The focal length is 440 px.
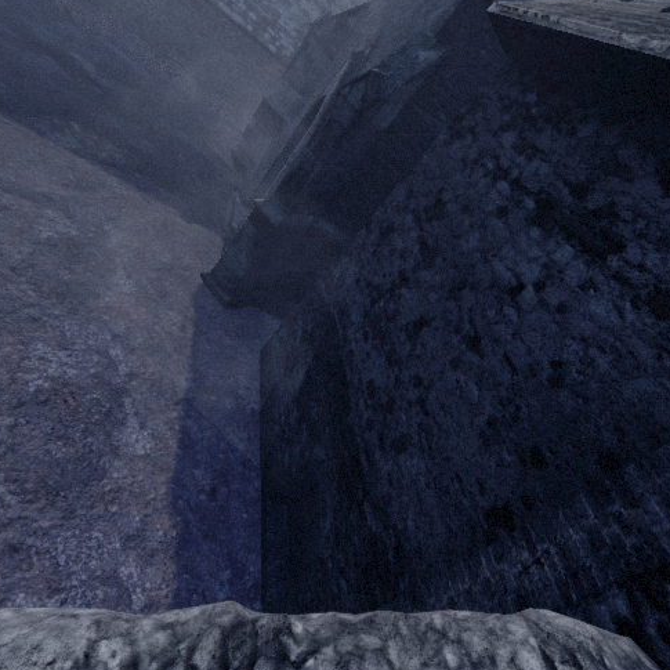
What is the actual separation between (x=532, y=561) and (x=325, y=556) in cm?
322

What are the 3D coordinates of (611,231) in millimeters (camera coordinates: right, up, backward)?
(2374, 888, -3725)

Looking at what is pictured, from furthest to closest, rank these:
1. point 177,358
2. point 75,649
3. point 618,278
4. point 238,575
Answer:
point 177,358 → point 238,575 → point 618,278 → point 75,649

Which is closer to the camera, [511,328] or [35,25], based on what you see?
[511,328]

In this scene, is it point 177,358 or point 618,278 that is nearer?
point 618,278

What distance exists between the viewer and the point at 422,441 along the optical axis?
15.1ft

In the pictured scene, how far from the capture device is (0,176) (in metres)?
8.23

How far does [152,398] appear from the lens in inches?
276

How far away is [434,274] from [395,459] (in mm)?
2322

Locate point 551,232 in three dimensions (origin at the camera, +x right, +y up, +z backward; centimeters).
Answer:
(212, 100, -426)

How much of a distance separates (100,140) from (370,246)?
8.32 m

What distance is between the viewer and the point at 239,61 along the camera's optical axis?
65.9ft

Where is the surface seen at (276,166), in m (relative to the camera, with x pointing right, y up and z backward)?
(-1.65, 4.86, -12.80)

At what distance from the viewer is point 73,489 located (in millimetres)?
5417

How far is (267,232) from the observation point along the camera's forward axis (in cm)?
869

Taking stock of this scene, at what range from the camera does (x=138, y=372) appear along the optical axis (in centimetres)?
718

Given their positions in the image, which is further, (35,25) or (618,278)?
(35,25)

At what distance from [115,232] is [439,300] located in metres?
7.16

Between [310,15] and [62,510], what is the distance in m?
23.3

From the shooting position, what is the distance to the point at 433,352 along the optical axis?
4.96 m

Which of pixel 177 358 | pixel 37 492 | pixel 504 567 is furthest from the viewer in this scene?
pixel 177 358

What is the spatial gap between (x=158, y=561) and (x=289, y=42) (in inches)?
863

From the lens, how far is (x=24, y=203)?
8.13 meters
